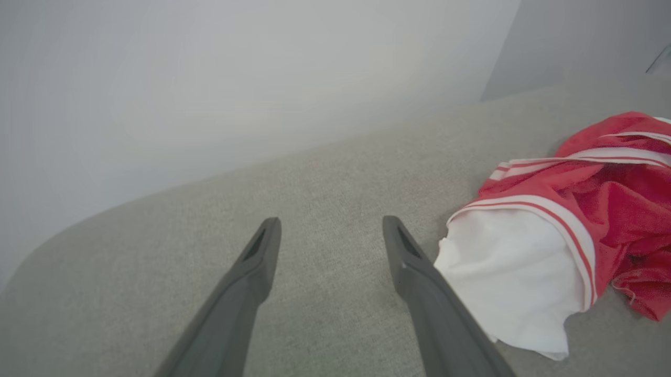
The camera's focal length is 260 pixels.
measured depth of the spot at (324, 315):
19.6 cm
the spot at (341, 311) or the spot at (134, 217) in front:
The spot at (341, 311)
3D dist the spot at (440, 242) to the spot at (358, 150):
15.8 cm
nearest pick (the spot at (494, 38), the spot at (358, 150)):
The spot at (358, 150)
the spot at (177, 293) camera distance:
21.7 cm
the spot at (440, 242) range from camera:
21.6 cm
